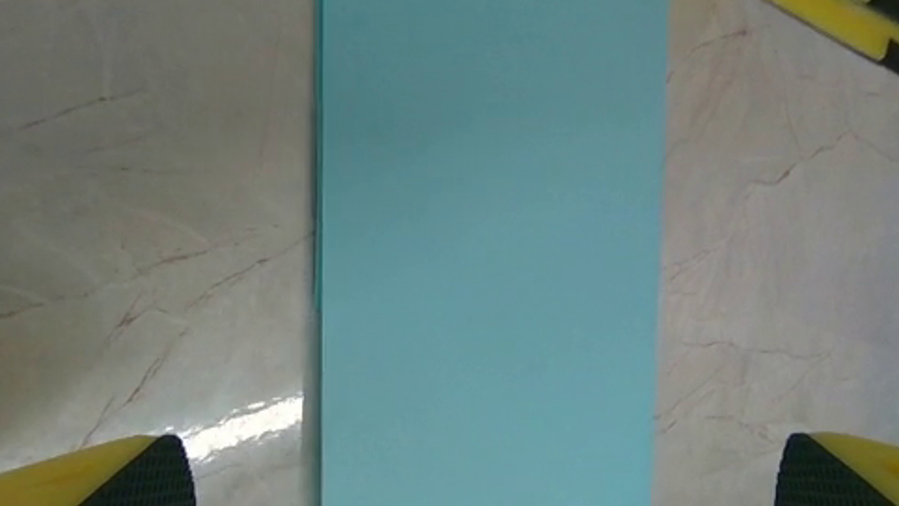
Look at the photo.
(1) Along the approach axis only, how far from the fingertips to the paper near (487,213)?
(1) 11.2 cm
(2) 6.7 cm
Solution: 2
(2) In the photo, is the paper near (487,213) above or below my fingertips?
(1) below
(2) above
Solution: 2
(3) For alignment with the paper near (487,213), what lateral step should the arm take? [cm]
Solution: Right: 0.2 cm
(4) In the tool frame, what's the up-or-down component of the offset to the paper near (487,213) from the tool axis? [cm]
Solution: Up: 0.2 cm
